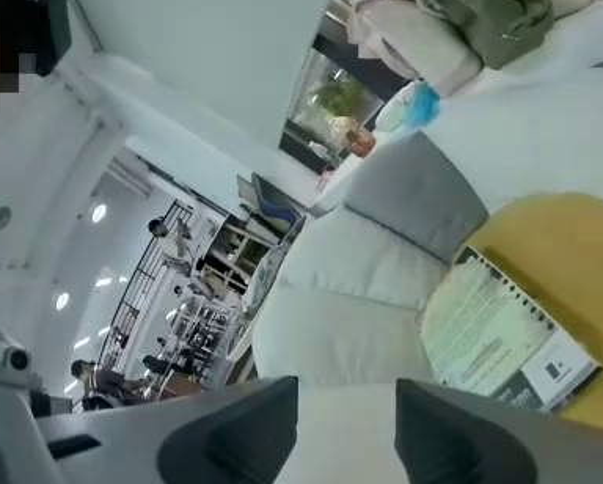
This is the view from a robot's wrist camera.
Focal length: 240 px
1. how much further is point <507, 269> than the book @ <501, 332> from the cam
around 0.058 m
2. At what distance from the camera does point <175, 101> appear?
around 1.551 m
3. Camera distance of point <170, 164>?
around 2.959 m
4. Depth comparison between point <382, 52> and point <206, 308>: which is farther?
point <206, 308>
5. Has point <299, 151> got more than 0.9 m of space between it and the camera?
yes
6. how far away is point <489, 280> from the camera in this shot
around 0.248 m
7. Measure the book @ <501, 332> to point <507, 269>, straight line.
around 0.109 m
